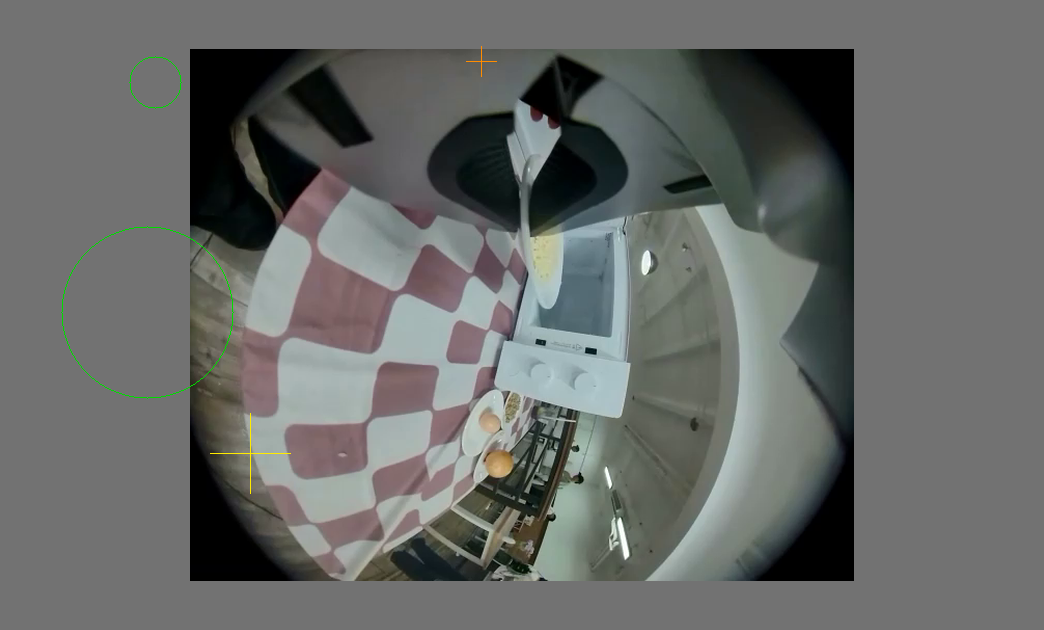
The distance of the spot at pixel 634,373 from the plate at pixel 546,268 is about 552.5 cm.
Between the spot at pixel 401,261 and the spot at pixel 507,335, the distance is 26.8 cm.
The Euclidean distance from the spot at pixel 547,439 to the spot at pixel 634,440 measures 306.9 cm.
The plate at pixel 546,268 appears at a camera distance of 15.0 cm.
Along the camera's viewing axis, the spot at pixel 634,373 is 407.0 cm out.
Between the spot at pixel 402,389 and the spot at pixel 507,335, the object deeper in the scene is the spot at pixel 507,335.
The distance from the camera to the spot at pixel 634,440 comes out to 290.9 cm.
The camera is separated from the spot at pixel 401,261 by 12.7 cm.
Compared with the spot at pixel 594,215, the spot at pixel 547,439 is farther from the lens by 189.2 cm.
